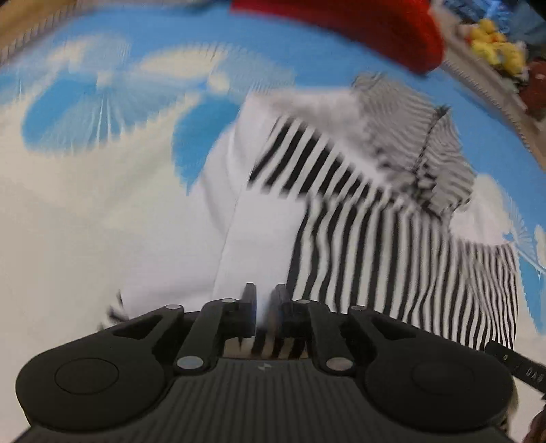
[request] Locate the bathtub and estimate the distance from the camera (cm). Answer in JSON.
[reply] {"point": null, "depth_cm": null}
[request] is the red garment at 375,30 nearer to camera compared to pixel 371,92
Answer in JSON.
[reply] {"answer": false}
